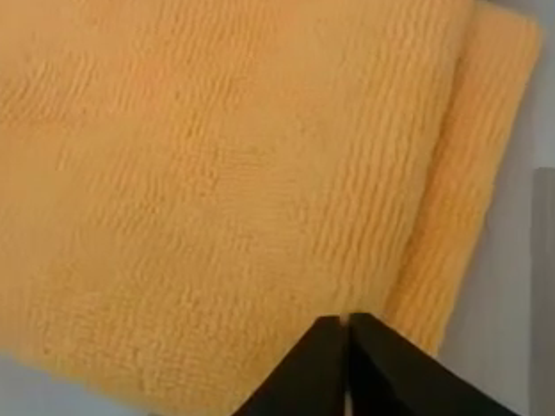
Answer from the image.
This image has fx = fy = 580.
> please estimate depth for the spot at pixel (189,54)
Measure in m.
Roughly 0.148 m.
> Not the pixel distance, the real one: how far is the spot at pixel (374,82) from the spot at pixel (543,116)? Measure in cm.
I'd say 5.0 cm.
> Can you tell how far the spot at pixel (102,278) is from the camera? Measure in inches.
Looks like 5.2 in.
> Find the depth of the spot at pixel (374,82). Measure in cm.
Depth: 13.8 cm.
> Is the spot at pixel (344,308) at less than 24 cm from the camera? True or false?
true
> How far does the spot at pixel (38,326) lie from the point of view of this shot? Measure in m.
I'd estimate 0.131 m.
